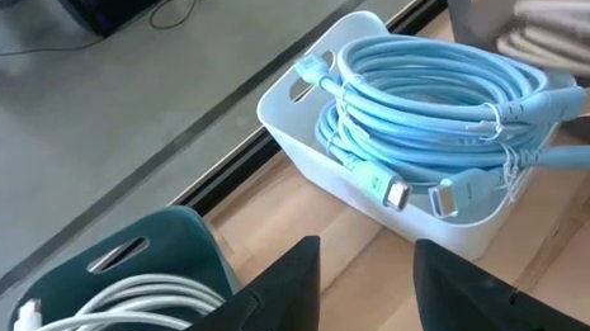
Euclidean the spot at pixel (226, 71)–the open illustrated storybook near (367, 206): can't see any open illustrated storybook
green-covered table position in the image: green-covered table not found
